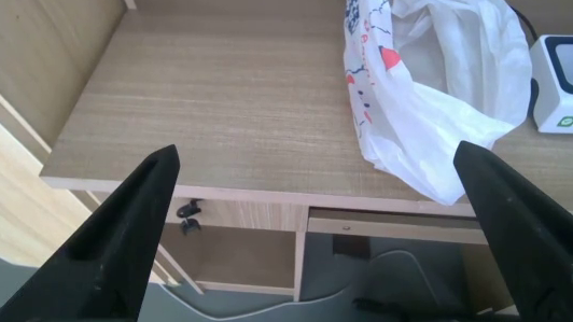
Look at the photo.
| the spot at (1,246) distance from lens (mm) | 814 |
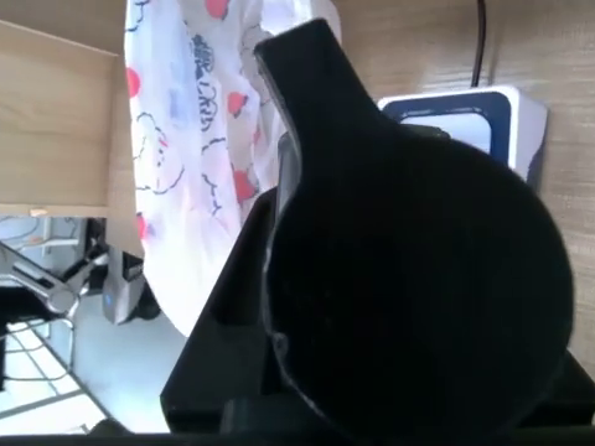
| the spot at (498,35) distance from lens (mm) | 287 |
